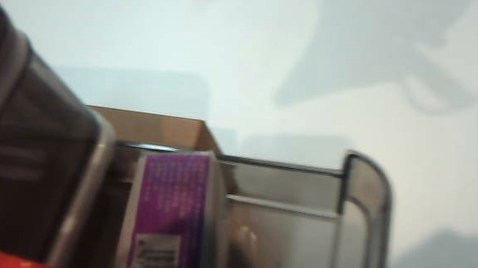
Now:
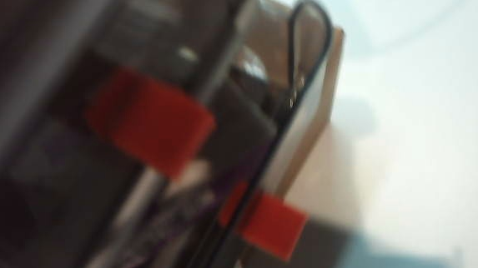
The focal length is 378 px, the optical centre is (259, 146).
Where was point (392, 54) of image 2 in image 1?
[280, 105]
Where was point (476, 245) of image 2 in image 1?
[396, 250]
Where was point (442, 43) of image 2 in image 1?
[319, 83]
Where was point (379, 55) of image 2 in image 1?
[270, 109]
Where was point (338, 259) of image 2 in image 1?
out of view
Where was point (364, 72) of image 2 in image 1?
[262, 128]
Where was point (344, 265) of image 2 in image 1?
out of view
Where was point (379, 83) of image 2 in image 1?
[276, 133]
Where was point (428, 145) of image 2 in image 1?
hidden
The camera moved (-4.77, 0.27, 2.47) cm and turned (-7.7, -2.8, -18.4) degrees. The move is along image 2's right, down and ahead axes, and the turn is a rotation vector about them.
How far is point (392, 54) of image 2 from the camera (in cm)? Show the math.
Match in image 1: (280, 105)
Lens distortion: small
Corrected for the turn = (280, 105) rotated by (7.7, 2.8, 18.4) degrees = (319, 65)
Parallax in x = 319 − 392 = -73 px
Pixels from centre = 319 − 259 = 60 px
Depth = (focal length × move right − pixels from centre × move ahead) / parallax = (378 × (-4.77) − 60 × 2.47) / (-73) = (-1803.06 − 148.2) / (-73) = -1951.26 / (-73) = 26.7 cm
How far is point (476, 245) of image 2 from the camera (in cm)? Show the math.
Match in image 1: (396, 250)
Lens distortion: small
Corrected for the turn = (396, 250) rotated by (7.7, 2.8, 18.4) degrees = (380, 239)
Parallax in x = 380 − 476 = -96 px
Pixels from centre = 380 − 259 = 121 px
Depth = (focal length × move right − pixels from centre × move ahead) / parallax = (378 × (-4.77) − 121 × 2.47) / (-96) = (-1803.06 − 298.87) / (-96) = -2101.93 / (-96) = 21.9 cm
